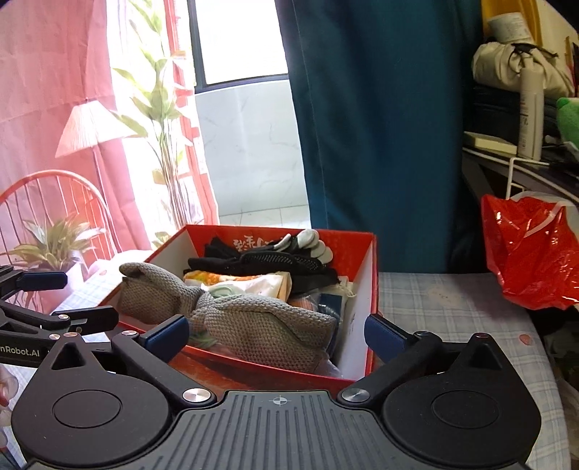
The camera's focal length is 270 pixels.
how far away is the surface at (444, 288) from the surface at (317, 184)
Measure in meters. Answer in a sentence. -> The Euclidean distance from the surface at (317, 184) to the surface at (444, 288) measures 0.303 m.
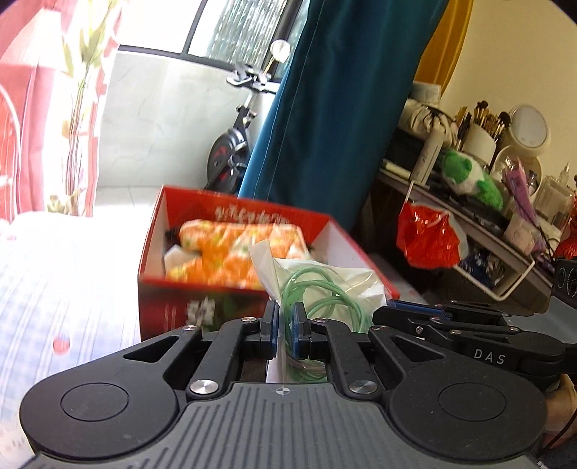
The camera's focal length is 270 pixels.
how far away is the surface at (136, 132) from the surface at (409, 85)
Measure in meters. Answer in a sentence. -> The Euclidean distance from the surface at (409, 85) to the surface at (136, 132) measures 1.812 m.
